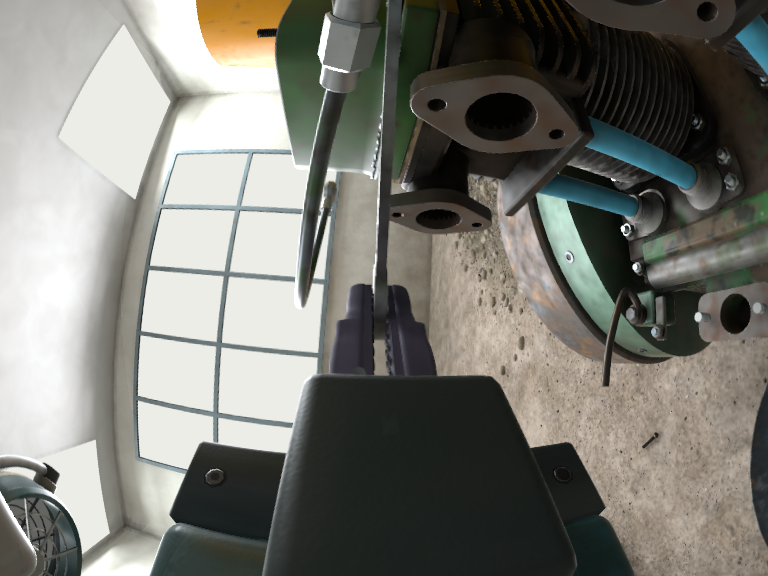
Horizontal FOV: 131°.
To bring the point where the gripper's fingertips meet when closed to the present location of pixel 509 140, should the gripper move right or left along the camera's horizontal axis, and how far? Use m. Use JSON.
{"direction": "right", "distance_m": 0.064}

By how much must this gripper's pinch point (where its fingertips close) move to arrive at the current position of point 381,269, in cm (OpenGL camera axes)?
(0.2, 1.3, 3.3)

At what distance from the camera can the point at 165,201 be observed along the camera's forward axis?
8.764ft

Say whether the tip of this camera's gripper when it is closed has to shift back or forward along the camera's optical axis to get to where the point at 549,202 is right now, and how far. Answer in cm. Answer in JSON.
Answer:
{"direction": "forward", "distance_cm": 18.1}

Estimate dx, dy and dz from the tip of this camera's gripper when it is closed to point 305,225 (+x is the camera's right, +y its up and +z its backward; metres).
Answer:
(-0.025, 0.028, 0.051)

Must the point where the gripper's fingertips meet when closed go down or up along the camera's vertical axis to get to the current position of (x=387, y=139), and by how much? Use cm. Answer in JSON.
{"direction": "up", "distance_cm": 5.7}

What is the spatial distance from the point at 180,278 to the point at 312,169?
3052mm

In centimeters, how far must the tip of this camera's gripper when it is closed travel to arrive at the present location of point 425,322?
265.3

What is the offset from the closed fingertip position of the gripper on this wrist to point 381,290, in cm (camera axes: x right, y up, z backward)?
(0.2, 0.5, 3.4)

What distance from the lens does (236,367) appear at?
2.528 m

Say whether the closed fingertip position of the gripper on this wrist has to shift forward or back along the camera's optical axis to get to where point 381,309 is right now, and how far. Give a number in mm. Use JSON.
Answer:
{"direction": "back", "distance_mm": 34}

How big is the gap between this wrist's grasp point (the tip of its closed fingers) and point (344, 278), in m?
2.618

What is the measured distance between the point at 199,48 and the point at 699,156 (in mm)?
3574

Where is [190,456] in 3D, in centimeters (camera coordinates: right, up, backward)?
(-169.6, -147.7, -233.7)

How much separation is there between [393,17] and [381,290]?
0.103 metres

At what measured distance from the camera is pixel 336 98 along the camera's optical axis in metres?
0.081

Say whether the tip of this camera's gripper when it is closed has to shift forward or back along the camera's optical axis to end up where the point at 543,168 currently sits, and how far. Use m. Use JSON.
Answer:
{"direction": "forward", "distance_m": 0.028}

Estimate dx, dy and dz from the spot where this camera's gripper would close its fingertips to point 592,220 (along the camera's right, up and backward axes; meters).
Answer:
(0.231, 0.080, -0.143)

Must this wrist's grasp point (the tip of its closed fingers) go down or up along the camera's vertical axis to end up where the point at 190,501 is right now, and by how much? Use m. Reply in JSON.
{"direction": "down", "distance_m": 0.032}

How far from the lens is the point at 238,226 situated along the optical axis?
2.719 metres
